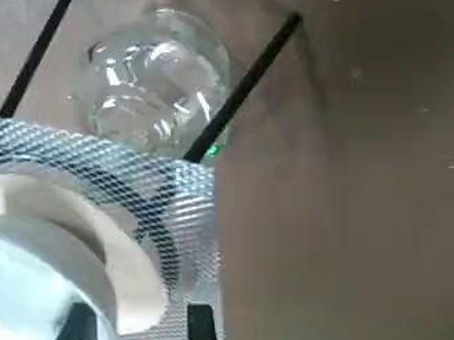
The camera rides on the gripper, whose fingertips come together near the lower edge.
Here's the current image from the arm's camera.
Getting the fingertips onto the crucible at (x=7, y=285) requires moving 1.5 in to the left, 0.6 in up and 0.1 in back.
